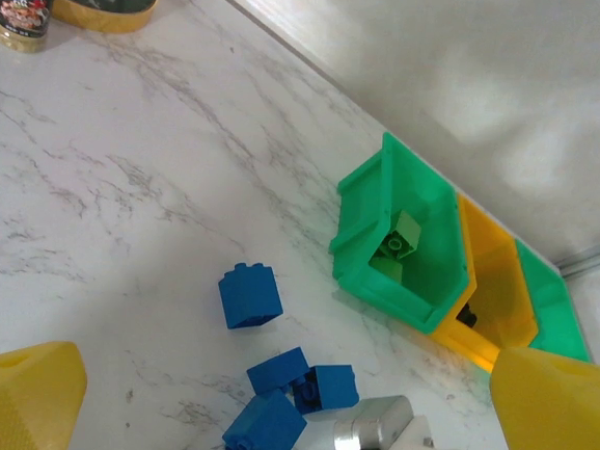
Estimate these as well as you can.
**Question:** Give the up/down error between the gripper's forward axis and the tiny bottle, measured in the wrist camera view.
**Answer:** In tool coordinates, the vertical delta from the gripper's pointing axis to the tiny bottle is 6.7 cm up.

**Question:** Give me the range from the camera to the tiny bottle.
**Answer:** The estimated depth of the tiny bottle from the camera is 28.7 cm.

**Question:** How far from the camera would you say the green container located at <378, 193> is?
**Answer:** The depth of the green container located at <378, 193> is 39.1 cm.

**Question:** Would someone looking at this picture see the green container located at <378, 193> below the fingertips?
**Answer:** No.

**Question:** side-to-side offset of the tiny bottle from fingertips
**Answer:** Measured left/right from the fingertips, the tiny bottle sits 19.5 cm to the left.

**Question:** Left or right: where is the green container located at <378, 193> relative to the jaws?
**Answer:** To reach the green container located at <378, 193>, the hand has to go right.

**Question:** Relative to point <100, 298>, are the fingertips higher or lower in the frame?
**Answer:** The fingertips are lower in the frame.

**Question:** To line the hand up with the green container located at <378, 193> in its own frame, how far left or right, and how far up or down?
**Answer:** To center the green container located at <378, 193> on the tool axis, the gripper moves 8.5 cm to the right and 8.3 cm down.

